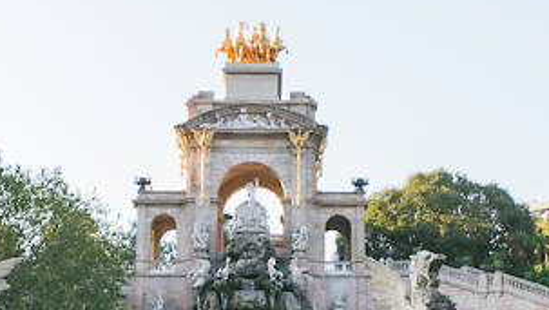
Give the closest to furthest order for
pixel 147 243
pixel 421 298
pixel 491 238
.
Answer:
pixel 421 298, pixel 147 243, pixel 491 238

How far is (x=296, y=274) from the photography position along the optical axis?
124ft

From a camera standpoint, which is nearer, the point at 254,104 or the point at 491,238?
the point at 254,104

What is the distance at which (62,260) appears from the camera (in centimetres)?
2623

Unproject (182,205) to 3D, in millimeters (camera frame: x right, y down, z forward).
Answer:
(-4264, 2343, 43132)

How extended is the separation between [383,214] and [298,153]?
67.6 ft

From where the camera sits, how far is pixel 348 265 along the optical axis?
41.7 m

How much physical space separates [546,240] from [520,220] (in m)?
2.39

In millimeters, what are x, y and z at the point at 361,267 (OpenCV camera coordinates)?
(3846, 4960, 41207)

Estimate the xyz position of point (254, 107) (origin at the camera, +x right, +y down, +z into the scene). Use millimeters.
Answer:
(-929, -2207, 43636)

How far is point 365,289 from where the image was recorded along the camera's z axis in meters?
40.7

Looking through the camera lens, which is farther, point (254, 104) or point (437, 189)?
point (437, 189)

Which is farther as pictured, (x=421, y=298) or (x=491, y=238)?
(x=491, y=238)

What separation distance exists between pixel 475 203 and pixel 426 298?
45.2m

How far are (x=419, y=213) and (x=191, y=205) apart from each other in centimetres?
2277

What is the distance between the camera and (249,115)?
4342 centimetres

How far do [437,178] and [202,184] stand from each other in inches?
983

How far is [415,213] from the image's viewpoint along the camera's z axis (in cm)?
6103

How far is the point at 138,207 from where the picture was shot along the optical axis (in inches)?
1711

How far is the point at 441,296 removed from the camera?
17.5m

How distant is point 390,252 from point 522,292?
1903cm

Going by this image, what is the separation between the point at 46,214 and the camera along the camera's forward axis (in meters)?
26.7

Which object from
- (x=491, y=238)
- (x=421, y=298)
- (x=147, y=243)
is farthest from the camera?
(x=491, y=238)
